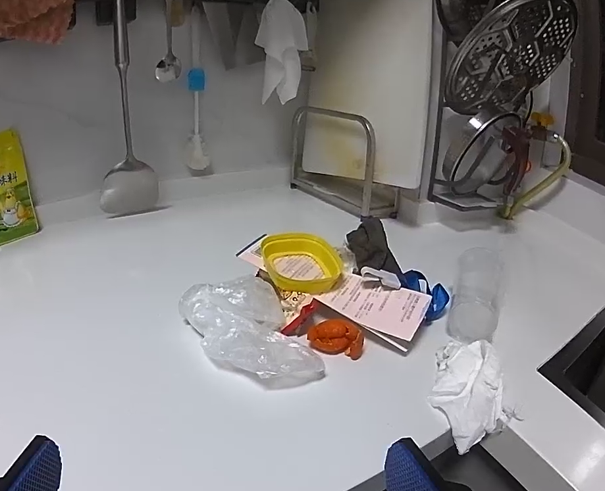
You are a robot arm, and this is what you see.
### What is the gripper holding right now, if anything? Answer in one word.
Nothing

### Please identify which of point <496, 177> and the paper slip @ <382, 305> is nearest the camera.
paper slip @ <382, 305>

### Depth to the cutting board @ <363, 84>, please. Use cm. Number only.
63.6

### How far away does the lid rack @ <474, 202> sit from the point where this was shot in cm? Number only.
67.2

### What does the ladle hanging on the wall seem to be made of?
It seems to be made of shiny metal, probably stainless steel.

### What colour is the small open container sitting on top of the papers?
Bright yellow

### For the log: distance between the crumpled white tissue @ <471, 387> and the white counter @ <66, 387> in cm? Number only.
32.5

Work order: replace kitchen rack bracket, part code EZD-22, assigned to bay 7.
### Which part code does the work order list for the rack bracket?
EZD-22

